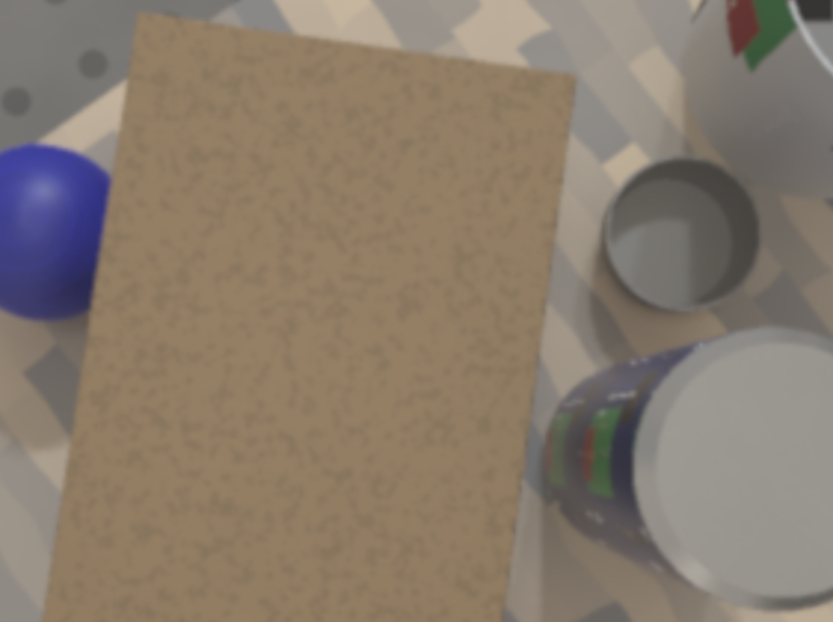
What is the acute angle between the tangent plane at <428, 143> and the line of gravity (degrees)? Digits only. 90
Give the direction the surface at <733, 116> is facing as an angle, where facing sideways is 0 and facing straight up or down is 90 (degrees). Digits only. 3
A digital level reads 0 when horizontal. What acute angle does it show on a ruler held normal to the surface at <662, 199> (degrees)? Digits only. 90
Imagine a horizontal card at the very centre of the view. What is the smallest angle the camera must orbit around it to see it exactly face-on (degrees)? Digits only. 8
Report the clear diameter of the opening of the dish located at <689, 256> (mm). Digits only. 50
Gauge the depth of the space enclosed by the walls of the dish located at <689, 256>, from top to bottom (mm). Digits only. 17
